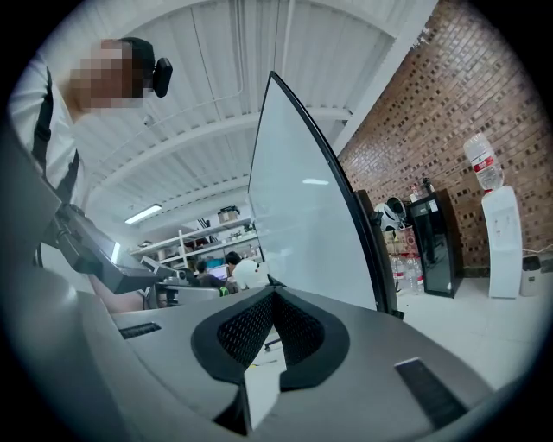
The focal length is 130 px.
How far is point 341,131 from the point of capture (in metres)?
2.125

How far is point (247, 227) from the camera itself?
2.905 meters

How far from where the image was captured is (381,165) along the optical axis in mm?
1596

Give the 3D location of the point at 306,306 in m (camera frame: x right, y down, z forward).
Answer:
(0.022, 0.059, 0.079)

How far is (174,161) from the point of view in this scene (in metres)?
1.878

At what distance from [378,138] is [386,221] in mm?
1251

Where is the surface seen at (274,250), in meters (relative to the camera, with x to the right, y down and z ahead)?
(-0.002, 0.206, 0.884)

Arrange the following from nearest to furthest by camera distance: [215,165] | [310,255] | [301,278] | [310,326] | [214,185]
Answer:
[310,326] → [310,255] → [301,278] → [215,165] → [214,185]

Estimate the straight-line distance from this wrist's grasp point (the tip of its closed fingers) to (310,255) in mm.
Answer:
363

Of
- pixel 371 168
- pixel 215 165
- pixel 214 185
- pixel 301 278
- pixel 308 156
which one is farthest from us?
pixel 214 185

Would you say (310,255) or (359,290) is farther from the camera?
(310,255)

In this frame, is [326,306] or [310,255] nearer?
[326,306]

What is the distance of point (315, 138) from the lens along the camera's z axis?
0.927 ft

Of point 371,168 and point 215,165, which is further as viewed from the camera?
point 215,165

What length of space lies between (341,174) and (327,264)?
0.249 meters

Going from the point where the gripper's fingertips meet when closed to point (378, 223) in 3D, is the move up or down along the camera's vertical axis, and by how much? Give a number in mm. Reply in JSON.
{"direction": "up", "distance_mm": 49}

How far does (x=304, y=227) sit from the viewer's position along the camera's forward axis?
439 millimetres

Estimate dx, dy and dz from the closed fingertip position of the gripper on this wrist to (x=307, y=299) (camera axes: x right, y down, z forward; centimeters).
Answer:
(3.1, 0.6, -1.9)

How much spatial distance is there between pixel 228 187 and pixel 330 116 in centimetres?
265.5

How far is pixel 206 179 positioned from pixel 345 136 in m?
3.077

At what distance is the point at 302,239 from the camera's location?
46.9 centimetres

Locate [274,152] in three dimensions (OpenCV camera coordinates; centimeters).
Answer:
(-0.1, -29.6, 52.5)

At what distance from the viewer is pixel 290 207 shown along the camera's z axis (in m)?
0.503

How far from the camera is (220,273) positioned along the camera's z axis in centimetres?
235.0

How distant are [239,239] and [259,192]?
205.1 cm

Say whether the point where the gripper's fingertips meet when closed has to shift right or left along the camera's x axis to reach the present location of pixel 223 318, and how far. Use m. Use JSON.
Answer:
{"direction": "left", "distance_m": 0.024}

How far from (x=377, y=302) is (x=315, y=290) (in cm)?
27.1
